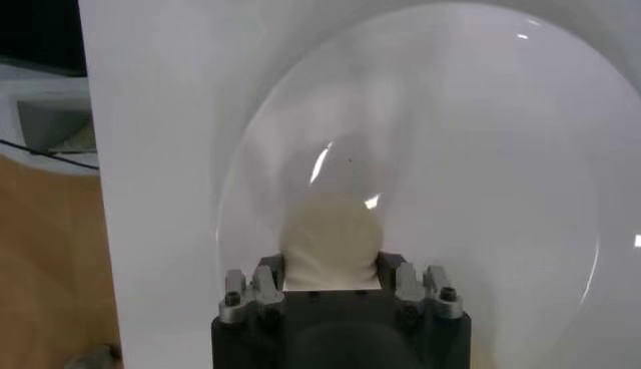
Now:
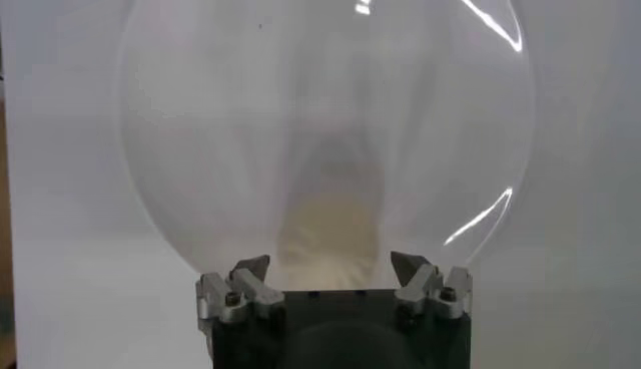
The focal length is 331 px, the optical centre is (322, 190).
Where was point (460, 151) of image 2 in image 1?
[581, 264]
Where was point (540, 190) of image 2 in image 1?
out of view
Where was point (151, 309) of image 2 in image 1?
out of view
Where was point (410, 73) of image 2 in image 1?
[515, 186]
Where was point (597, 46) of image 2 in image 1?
out of view
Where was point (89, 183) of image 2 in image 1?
[194, 334]
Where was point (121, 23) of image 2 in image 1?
[211, 175]
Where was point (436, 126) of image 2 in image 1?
[549, 239]
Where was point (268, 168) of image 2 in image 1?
hidden
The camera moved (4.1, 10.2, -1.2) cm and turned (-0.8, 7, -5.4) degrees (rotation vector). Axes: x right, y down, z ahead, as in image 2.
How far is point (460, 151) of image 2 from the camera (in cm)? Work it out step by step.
Match in image 1: (581, 264)
Lens distortion: small
Without the rotation = (581, 264) rotated by (0.8, -7, 5.4) degrees = (514, 274)
Disparity in y = 274 - 151 = 123 px
Pixels from centre = 274 - 190 = 84 px
Depth = (focal length × move down - pixels from centre × move ahead) / disparity = (331 × 10.2 - 84 × (-1.2)) / 123 = (3376.2 - (-100.8)) / 123 = 3477 / 123 = 28.3 cm
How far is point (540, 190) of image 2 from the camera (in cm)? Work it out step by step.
Match in image 1: out of view, so can't triangulate
Depth ≈ 30.2 cm
